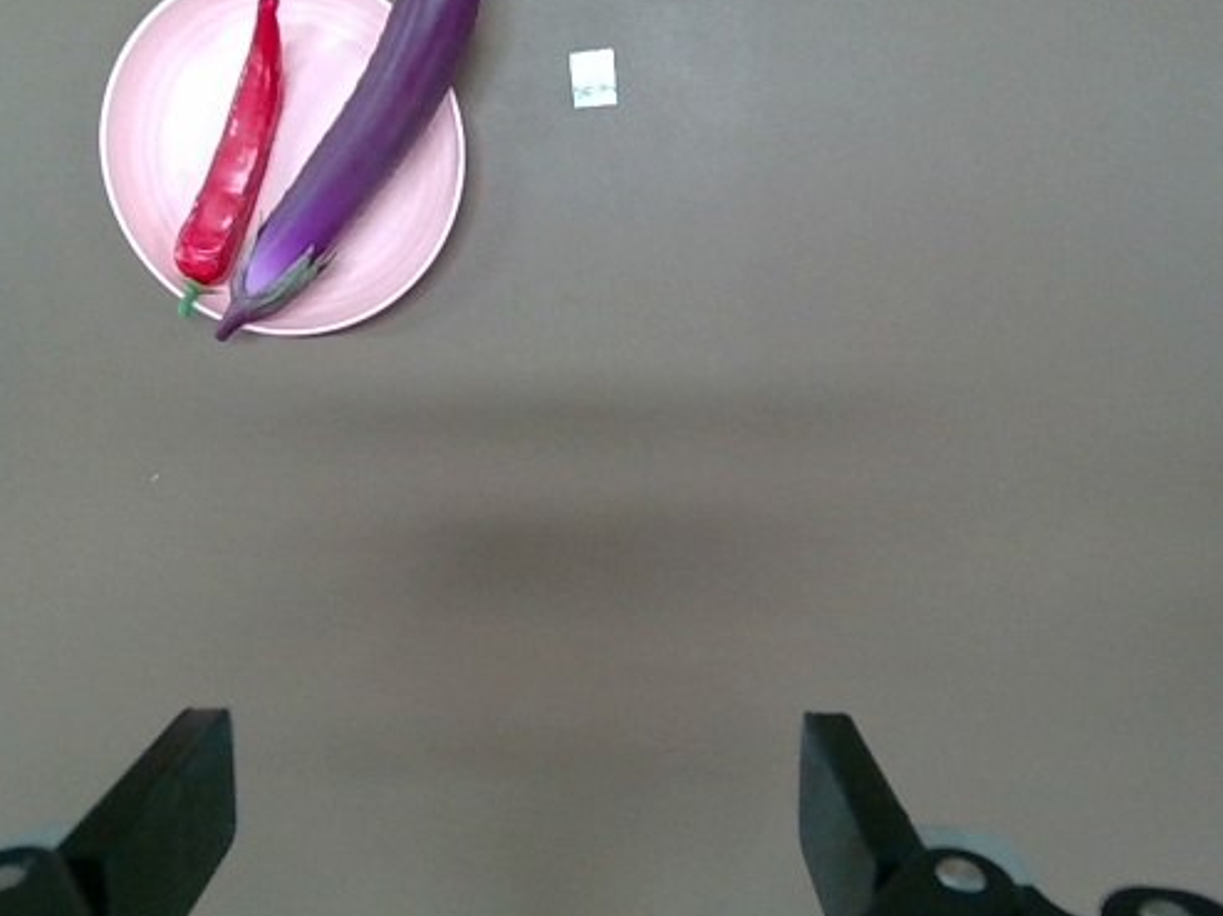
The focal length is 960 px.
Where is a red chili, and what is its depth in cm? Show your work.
Location: (214, 233)
Edges: (185, 312), (278, 40)
Span in pixels = √((278 − 185)² + (312 − 40)²) = 287 px
True span ≈ 15.6 cm
Depth = focal length × true span ÷ span in pixels = 960 × 15.6 ÷ 287 = 52.2 cm
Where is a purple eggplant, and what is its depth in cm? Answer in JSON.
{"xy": [407, 80], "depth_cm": 47.7}
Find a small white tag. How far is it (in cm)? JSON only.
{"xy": [592, 75], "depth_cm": 53.3}
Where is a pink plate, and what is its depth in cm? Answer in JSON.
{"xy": [174, 75], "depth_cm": 52.8}
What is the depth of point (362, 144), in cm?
48.6
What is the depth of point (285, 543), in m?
0.58
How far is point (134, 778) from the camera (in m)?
0.13
